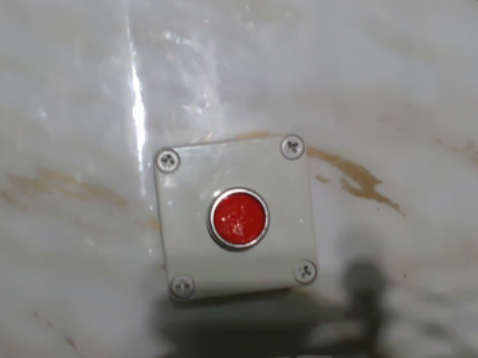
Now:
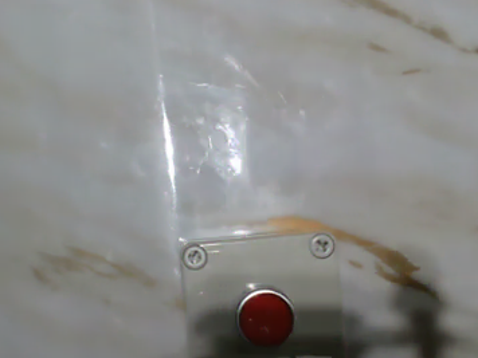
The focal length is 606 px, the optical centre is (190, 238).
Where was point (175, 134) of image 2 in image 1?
[141, 49]
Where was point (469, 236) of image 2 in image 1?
[430, 149]
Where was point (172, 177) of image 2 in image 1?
[140, 93]
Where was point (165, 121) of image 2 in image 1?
[131, 36]
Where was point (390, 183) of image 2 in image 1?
[354, 97]
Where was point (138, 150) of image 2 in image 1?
[104, 67]
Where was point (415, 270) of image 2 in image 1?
[378, 183]
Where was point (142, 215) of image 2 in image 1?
[111, 133]
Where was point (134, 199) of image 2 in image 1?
[102, 117]
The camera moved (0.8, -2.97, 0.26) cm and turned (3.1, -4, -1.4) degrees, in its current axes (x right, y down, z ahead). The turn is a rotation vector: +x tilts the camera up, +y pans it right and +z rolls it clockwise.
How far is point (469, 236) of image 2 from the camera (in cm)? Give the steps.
Match in image 1: (430, 149)
Lens distortion: small
Corrected for the turn = (430, 149) rotated by (-3.1, 4, 1.4) degrees = (480, 187)
Shift in y = 187 - 236 = -49 px
Pixels from centre = 187 - 238 = -51 px
Depth = (focal length * move down - pixels from centre * move ahead) / shift = (606 * (-2.97) - (-51) * 0.26) / (-49) = (-1799.82 - (-13.26)) / (-49) = -1786.56 / (-49) = 36.5 cm
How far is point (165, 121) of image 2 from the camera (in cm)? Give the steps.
Match in image 1: (131, 36)
Lens distortion: small
Corrected for the turn = (131, 36) rotated by (-3.1, 4, 1.4) degrees = (179, 72)
Shift in y = 72 - 121 = -49 px
Pixels from centre = 72 - 238 = -166 px
Depth = (focal length * move down - pixels from centre * move ahead) / shift = (606 * (-2.97) - (-166) * 0.26) / (-49) = (-1799.82 - (-43.16)) / (-49) = -1756.66 / (-49) = 35.9 cm
